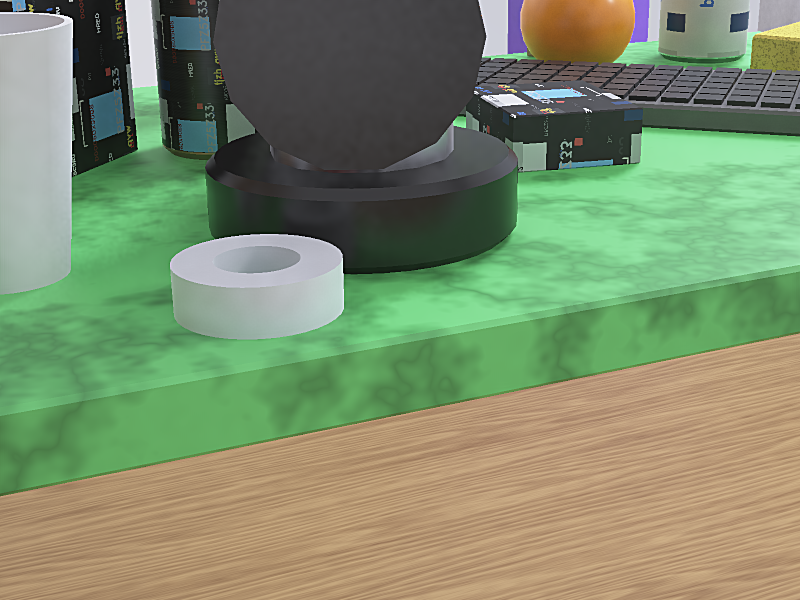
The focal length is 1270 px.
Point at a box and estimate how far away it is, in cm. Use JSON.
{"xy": [558, 124], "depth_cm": 64.9}
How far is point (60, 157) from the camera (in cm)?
48.6
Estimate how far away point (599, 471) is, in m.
2.160
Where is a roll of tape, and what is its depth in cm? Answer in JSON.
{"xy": [257, 295], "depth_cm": 43.5}
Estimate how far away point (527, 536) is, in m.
1.963
